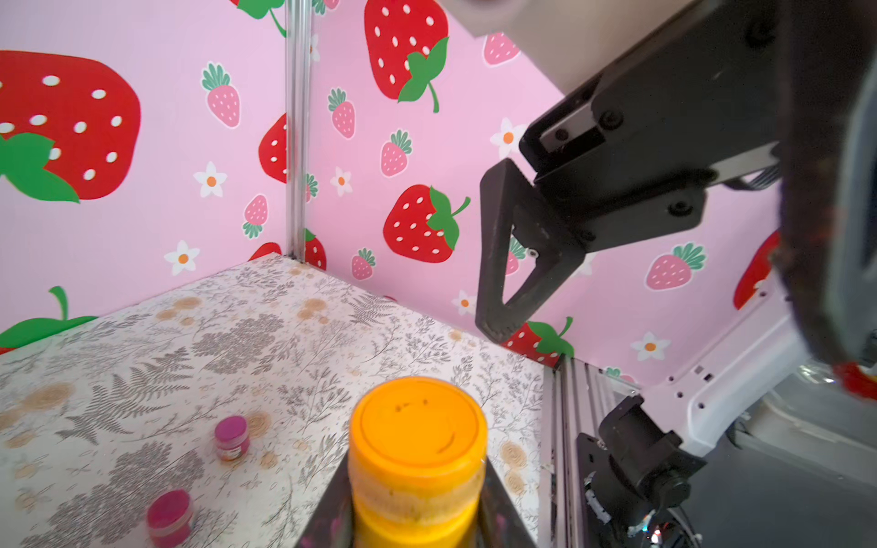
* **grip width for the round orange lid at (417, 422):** 3.0 centimetres
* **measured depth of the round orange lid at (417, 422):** 7.0 centimetres
